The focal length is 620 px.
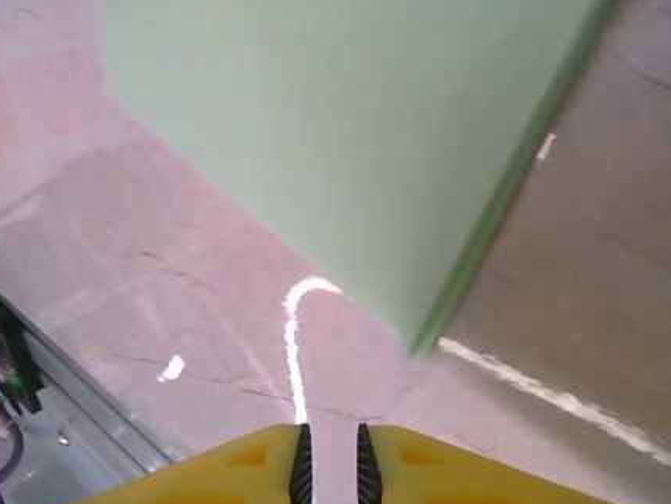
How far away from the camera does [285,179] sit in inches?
4.43

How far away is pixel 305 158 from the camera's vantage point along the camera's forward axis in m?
0.106

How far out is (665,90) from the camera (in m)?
0.063

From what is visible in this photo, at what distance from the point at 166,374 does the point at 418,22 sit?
6.12 inches

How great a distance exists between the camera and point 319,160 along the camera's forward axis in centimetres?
10.4

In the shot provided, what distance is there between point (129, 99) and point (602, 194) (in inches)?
4.18

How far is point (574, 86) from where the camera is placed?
6.9 centimetres

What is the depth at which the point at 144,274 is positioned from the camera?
0.177 metres

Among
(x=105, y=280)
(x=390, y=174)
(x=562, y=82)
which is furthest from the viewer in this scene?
(x=105, y=280)

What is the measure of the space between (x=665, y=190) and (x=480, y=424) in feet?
0.177

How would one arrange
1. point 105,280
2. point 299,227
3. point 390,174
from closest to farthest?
point 390,174, point 299,227, point 105,280

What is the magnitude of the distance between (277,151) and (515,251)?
47 millimetres

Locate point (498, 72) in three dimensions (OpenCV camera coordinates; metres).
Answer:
(0.020, -0.022, 0.074)

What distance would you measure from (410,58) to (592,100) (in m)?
0.025

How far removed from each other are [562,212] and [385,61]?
0.031 meters

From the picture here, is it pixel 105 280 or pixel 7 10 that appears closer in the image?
pixel 7 10

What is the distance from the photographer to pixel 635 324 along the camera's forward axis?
7.8 centimetres

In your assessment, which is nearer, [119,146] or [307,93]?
[307,93]

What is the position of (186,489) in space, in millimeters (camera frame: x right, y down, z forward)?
(-17, 27, 71)

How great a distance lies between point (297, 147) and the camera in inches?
4.18

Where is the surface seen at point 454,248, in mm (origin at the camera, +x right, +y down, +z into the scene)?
(18, -1, 92)

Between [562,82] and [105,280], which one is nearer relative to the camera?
[562,82]

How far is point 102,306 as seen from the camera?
21.4 cm
